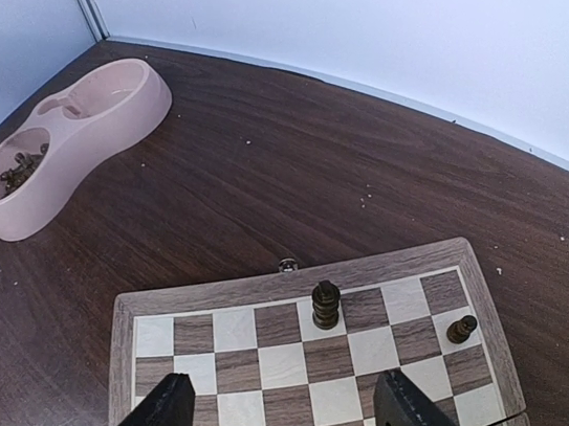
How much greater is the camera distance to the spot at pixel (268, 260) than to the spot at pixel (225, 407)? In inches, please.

3.5

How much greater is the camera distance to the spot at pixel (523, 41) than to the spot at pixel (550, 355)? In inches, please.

2.4

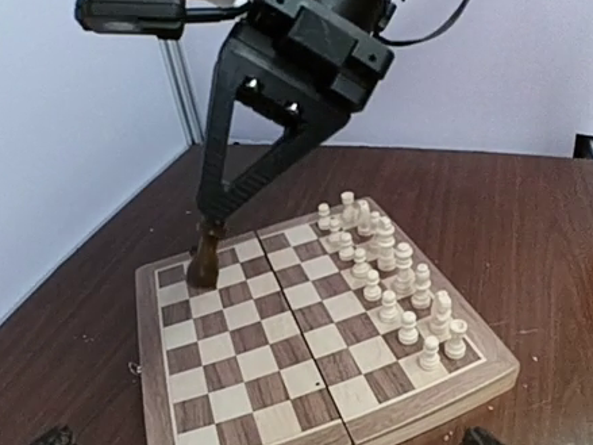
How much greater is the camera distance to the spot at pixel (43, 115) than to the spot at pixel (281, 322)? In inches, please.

6.8

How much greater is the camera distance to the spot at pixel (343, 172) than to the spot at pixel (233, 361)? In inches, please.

11.6

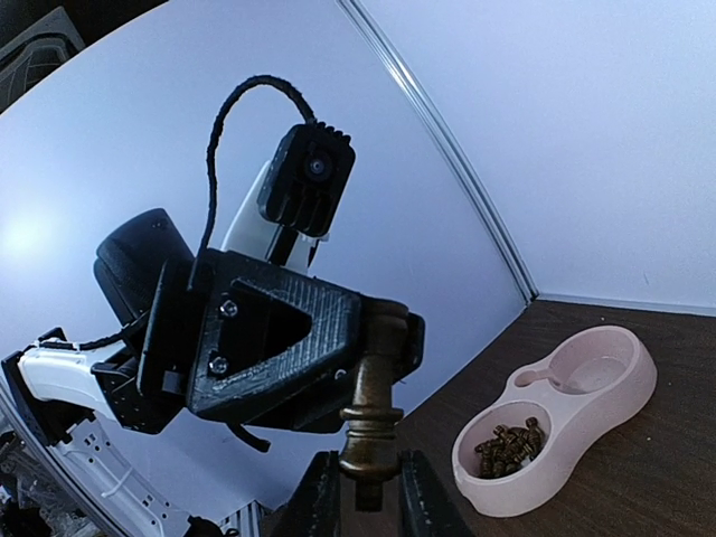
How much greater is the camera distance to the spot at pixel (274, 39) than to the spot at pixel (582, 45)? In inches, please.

10.0

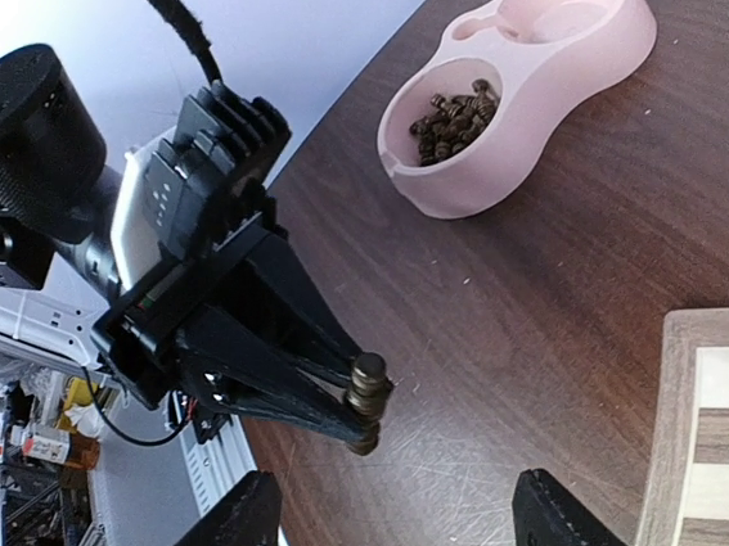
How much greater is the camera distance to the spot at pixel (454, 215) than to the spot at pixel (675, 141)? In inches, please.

4.4

